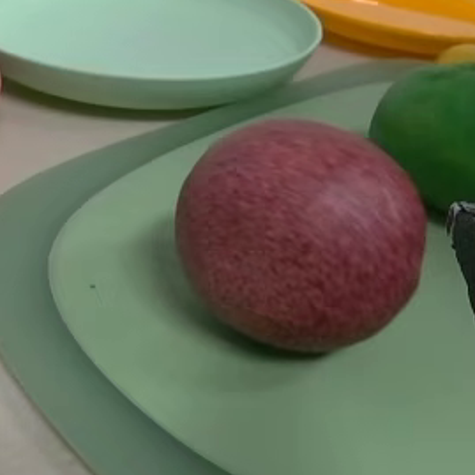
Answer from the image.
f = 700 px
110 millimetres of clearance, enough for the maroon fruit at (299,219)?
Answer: Yes
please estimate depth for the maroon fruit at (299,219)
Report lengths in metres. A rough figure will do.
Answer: 0.15 metres
